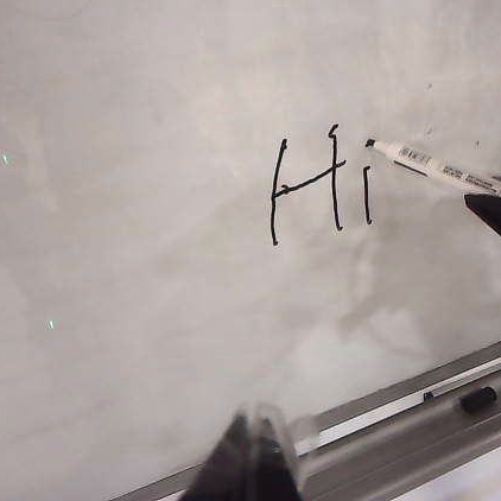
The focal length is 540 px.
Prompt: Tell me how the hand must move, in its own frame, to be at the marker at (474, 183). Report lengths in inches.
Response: 4.5 right, 2.6 down, 9.5 forward

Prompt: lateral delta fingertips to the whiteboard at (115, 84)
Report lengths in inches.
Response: 3.9 left

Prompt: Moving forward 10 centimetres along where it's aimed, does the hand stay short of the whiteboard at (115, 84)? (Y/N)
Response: Y

